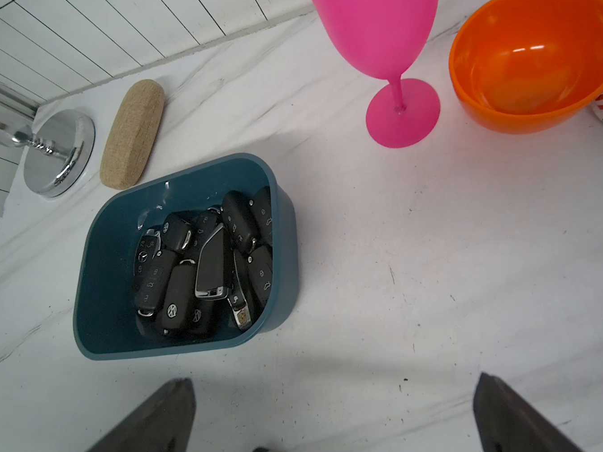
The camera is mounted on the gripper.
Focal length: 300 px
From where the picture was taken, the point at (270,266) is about 30.2 cm away.
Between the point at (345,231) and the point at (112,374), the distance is 32.0 cm.
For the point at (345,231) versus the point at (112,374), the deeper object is the point at (112,374).
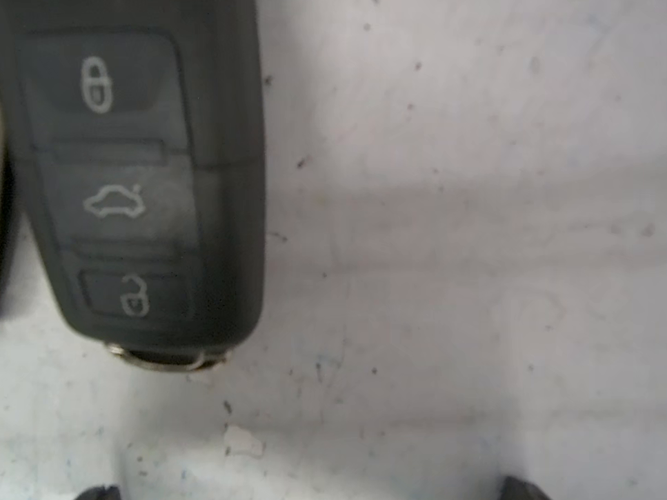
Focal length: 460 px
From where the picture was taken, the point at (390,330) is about 8.5 cm away.
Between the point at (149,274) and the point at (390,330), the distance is 4.3 cm.
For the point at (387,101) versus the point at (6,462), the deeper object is the point at (6,462).
